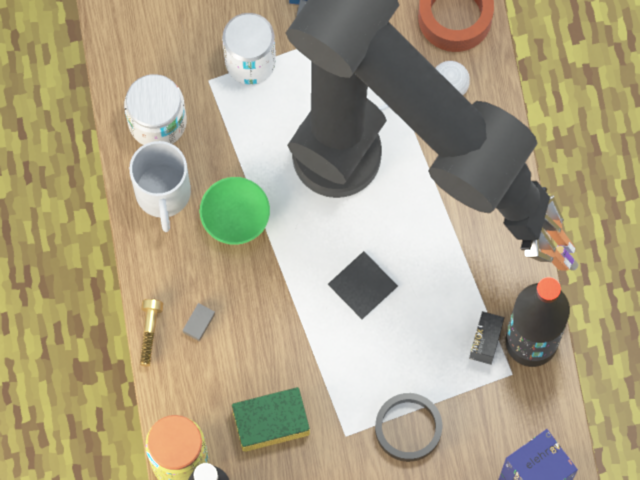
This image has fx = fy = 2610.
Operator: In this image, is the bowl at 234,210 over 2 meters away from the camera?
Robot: yes
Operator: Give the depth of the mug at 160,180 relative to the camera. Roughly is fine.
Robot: approx. 3.8 meters
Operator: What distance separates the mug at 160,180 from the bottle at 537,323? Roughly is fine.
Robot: approx. 0.6 meters
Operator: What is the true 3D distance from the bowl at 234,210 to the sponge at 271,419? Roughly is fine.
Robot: approx. 0.3 meters
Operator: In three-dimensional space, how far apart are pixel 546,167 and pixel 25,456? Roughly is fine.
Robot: approx. 1.1 meters
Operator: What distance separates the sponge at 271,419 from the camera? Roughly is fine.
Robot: approx. 3.7 meters
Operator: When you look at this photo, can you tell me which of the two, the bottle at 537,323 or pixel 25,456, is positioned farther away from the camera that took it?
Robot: pixel 25,456
